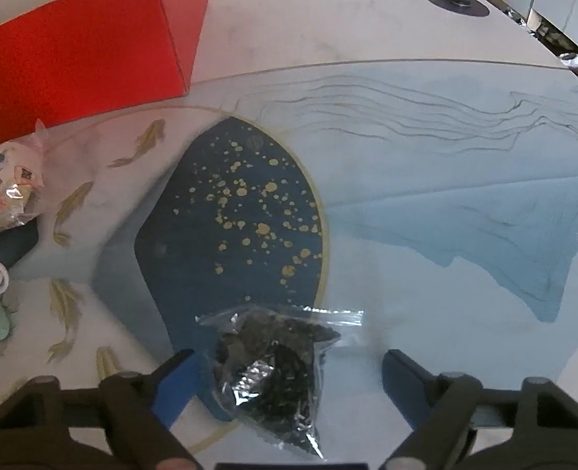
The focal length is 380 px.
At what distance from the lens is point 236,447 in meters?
0.143

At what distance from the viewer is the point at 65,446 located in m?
0.053

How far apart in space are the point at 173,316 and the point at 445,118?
0.721 ft

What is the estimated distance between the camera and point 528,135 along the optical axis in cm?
24.5

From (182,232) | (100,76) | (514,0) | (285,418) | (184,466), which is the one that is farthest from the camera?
(514,0)

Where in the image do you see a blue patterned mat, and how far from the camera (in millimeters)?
(458, 200), 210 millimeters

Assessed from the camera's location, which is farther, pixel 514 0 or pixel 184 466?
pixel 514 0

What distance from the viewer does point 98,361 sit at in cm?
16.5

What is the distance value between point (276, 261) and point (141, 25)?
0.182m

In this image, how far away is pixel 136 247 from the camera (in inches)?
7.95

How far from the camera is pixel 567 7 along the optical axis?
1511mm

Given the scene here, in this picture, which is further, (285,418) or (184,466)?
(285,418)

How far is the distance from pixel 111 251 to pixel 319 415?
140mm

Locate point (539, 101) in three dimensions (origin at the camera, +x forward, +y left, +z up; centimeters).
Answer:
(27.2, -21.5, 12.0)

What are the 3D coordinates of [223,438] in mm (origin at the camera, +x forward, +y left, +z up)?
(145, 28, -84)

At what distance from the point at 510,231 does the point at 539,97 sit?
0.560ft

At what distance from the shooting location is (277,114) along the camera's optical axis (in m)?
0.259

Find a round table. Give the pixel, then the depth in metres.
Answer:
(406, 34), 0.329 metres

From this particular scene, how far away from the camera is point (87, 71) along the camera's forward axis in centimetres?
24.1
